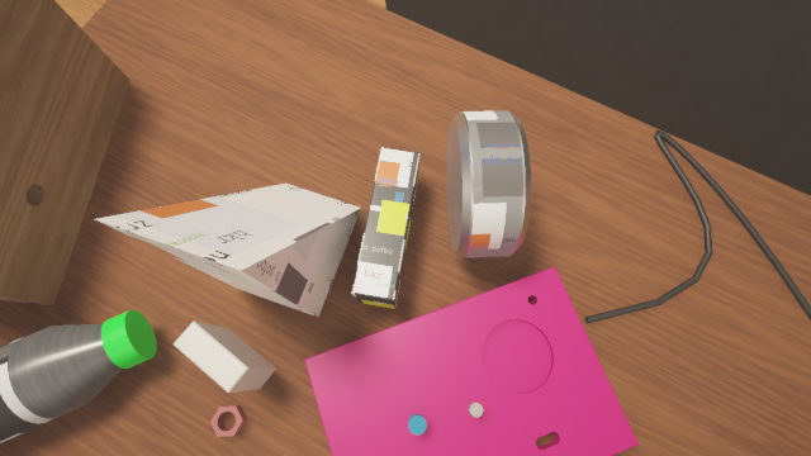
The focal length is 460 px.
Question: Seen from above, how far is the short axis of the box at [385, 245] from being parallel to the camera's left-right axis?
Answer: 9°

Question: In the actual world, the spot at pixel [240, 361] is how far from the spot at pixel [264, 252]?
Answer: 8.5 cm

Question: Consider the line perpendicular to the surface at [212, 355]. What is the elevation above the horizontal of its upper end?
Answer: 90°

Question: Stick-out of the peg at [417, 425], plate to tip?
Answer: 1.2 cm

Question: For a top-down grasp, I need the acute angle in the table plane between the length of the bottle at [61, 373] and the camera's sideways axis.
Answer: 24°

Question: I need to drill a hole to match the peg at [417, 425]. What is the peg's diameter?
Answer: 1.0 cm

